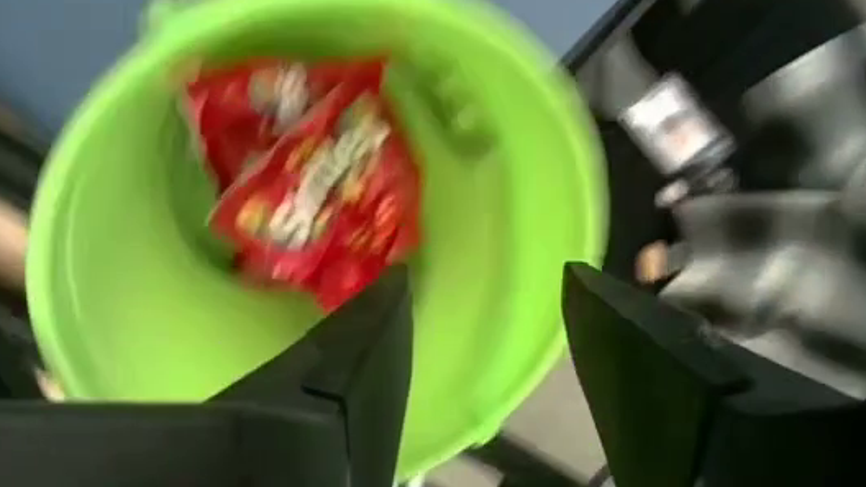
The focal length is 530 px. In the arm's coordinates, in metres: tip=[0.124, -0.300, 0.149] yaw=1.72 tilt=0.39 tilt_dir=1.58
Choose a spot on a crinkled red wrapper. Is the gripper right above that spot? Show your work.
Crinkled red wrapper: pixel (291, 174)
Spot straight below the gripper: (372, 165)
Gap right in the image ≈ -0.027 m
Gap up in the image ≈ 0.000 m
Image right, in the arm's axes = (cos(yaw), sin(yaw)) = (cos(1.72), sin(1.72)) = (-0.149, 0.989)
Image up, in the arm's axes = (-sin(yaw), cos(yaw)) = (-0.989, -0.149)
Move = gap right × image right + gap up × image up = -0.027 × (-0.149, 0.989) + 0.000 × (-0.989, -0.149) = (0.004, -0.027) m
New position = tip + move = (0.124, -0.300) + (0.004, -0.027) = (0.128, -0.327) m
Length of the move = √(0.004² + (-0.027)²) = 0.027 m
Lined up (within 0.02 m)? 0.027 ≥ 0.02, so no
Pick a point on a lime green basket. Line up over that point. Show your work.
Lime green basket: pixel (153, 325)
Spot straight below the gripper: (372, 165)
Gap right in the image ≈ -0.072 m
Gap up in the image ≈ -0.031 m
Image right, in the arm's axes = (cos(yaw), sin(yaw)) = (cos(1.72), sin(1.72)) = (-0.149, 0.989)
Image up, in the arm's axes = (-sin(yaw), cos(yaw)) = (-0.989, -0.149)
Move = gap right × image right + gap up × image up = -0.072 × (-0.149, 0.989) + (-0.031) × (-0.989, -0.149) = (0.041, -0.067) m
New position = tip + move = (0.124, -0.300) + (0.041, -0.067) = (0.165, -0.367) m
Length of the move = √(0.041² + (-0.067)²) = 0.079 m
Lined up to begin with (within 0.02 m)? 0.079 ≥ 0.02, so no
